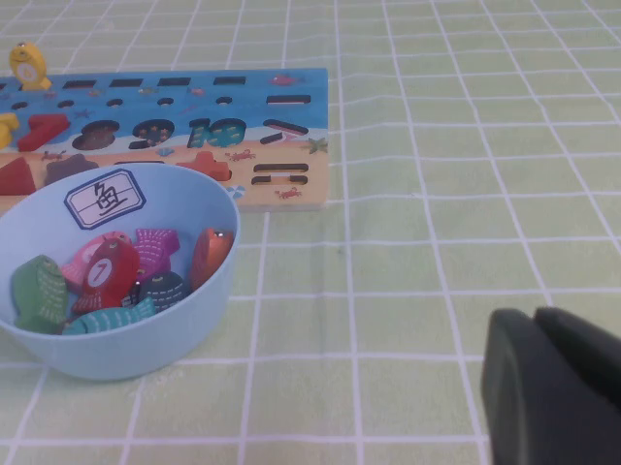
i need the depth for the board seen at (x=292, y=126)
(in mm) 426 mm
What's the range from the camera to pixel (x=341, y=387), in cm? 26.2 cm
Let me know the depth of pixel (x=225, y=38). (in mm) 570 mm
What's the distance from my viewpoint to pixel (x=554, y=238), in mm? 330 mm
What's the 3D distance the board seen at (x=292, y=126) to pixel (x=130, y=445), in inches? 10.0 in
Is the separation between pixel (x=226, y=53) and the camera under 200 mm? no
